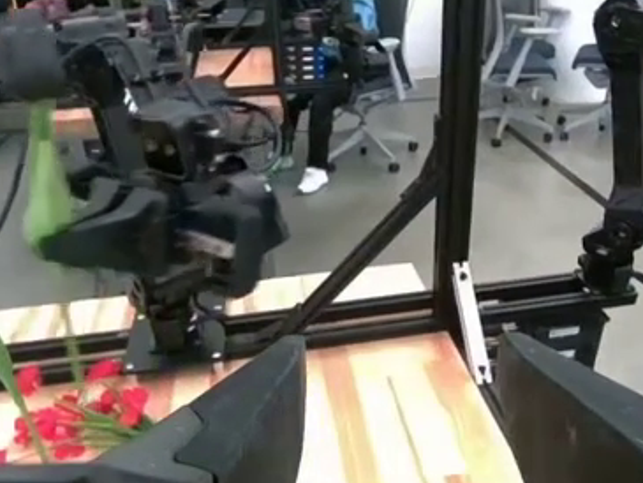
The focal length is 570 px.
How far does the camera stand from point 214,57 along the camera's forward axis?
2.323 meters

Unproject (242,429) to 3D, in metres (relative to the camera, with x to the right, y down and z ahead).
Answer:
(-0.009, 0.022, 0.067)

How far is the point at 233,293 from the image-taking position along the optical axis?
1.300 ft

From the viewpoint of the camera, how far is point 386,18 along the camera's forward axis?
327.0cm

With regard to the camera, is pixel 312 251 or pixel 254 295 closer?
pixel 254 295

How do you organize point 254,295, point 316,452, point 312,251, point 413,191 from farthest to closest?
point 312,251, point 254,295, point 413,191, point 316,452

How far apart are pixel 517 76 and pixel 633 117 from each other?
10.688 feet

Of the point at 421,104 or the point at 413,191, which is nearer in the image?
the point at 413,191

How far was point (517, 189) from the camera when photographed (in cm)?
316.3

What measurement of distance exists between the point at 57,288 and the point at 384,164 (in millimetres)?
1927

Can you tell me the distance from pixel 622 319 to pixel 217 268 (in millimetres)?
2161

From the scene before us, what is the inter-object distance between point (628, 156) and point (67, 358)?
2.522ft

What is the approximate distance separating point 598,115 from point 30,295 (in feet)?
11.824

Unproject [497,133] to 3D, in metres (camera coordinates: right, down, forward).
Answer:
(1.144, -0.702, 3.662)

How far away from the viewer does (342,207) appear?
9.874ft

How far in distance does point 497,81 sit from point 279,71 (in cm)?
211.7

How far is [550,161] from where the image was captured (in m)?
3.361

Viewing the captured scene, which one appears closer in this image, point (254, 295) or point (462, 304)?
point (462, 304)

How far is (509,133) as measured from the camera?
3.853m

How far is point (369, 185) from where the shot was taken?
322.3cm

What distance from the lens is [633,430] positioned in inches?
2.53

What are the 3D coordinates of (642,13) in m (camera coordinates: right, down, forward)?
(0.358, -0.255, 0.621)

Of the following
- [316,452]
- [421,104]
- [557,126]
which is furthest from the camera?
[421,104]
